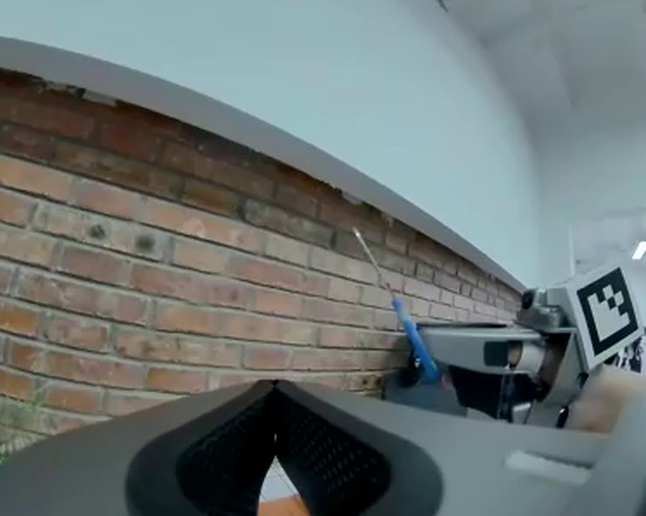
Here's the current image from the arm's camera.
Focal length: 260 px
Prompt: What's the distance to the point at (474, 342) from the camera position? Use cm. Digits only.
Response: 19.1

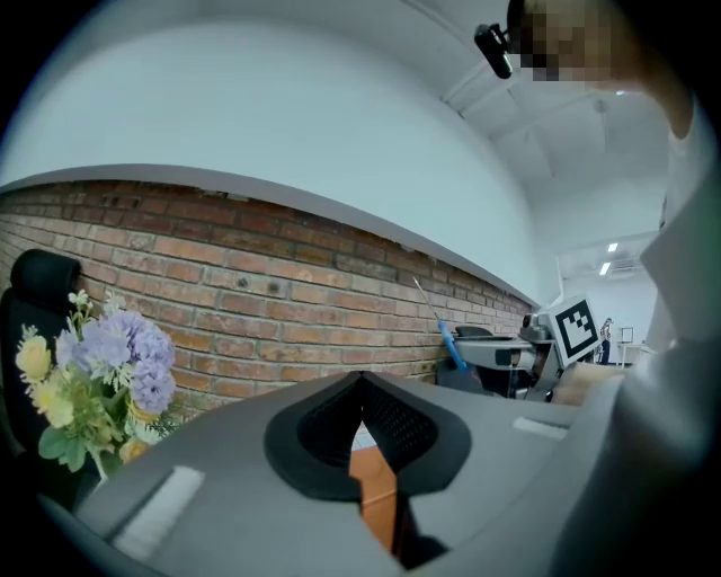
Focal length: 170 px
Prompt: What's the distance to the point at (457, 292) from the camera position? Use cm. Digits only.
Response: 78.3

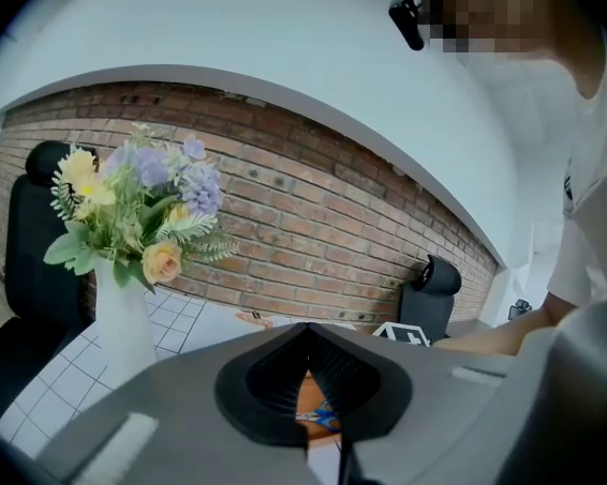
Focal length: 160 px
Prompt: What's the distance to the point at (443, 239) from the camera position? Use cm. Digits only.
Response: 74.7

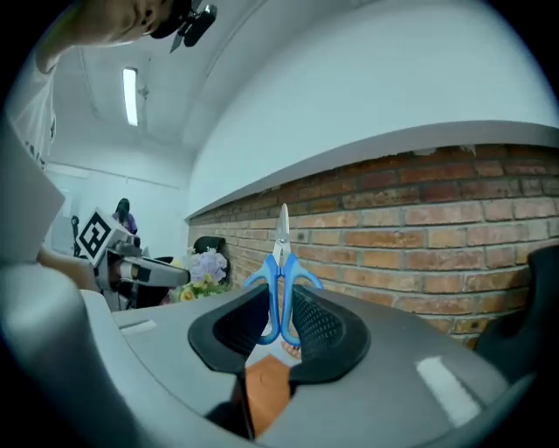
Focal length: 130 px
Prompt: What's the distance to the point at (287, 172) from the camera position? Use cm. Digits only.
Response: 46.2

